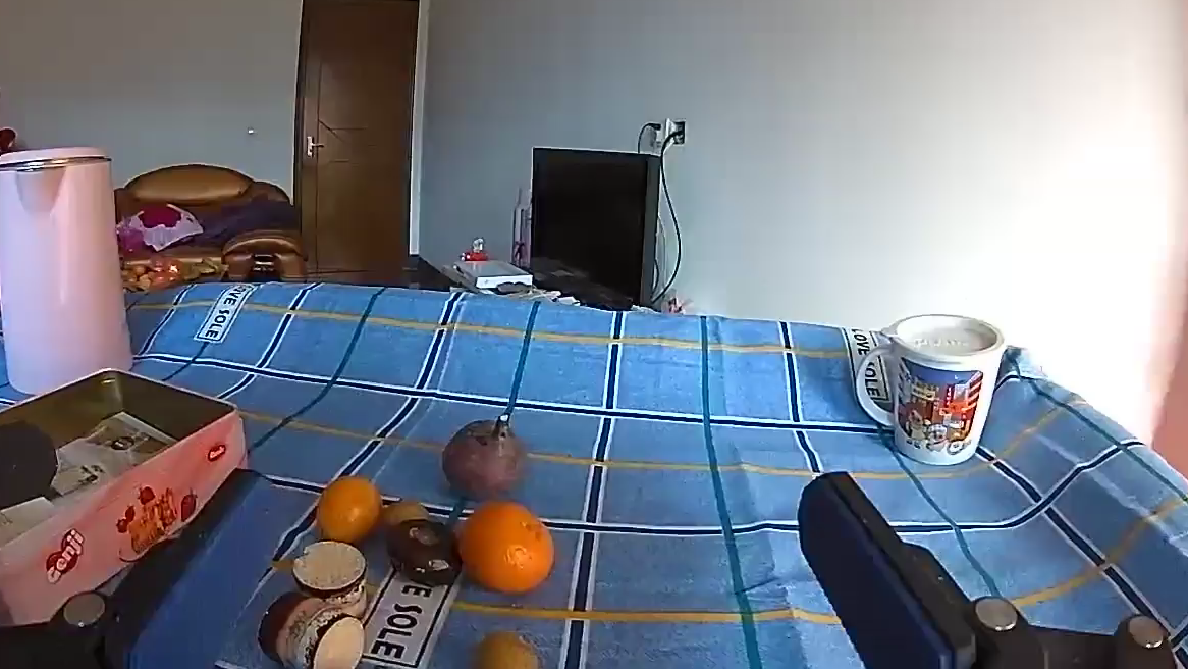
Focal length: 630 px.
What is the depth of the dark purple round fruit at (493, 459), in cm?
37.4
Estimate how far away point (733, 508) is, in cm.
35.2
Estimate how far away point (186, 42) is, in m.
3.636
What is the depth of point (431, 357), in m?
0.539
